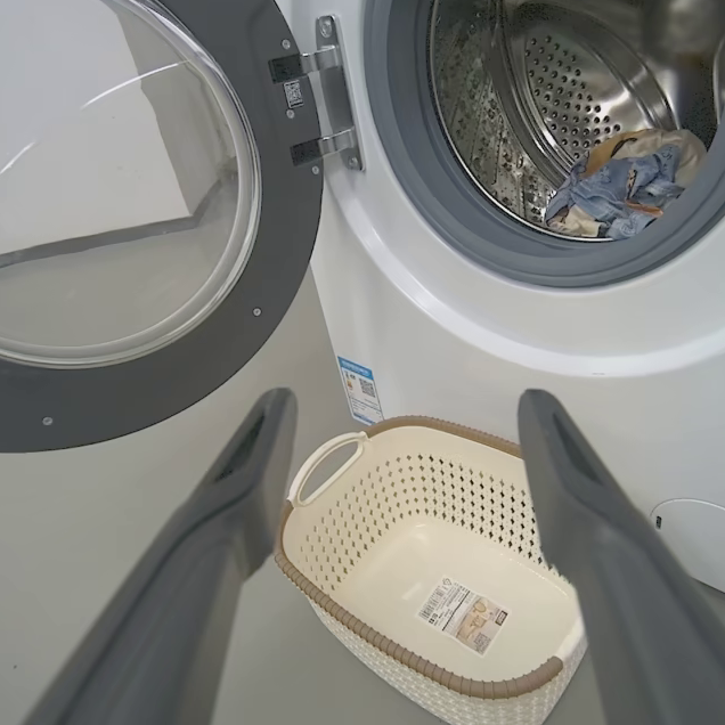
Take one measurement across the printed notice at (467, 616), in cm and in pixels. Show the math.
Actual size ≈ 6.8 cm
Edges: (431, 594), (496, 633)
Apparent size = √((496 - 431)² + (633 - 594)²) = 76 px
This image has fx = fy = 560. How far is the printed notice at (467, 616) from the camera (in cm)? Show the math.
Distance from the camera = focal length × actual size / apparent size = 560 × 6.8 / 76 = 50.1 cm
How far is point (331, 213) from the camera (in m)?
0.578
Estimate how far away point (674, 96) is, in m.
0.623
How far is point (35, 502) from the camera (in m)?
0.757
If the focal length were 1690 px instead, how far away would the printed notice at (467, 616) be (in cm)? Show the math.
Distance from the camera = focal length × actual size / apparent size = 1690 × 6.8 / 76 = 151.2 cm
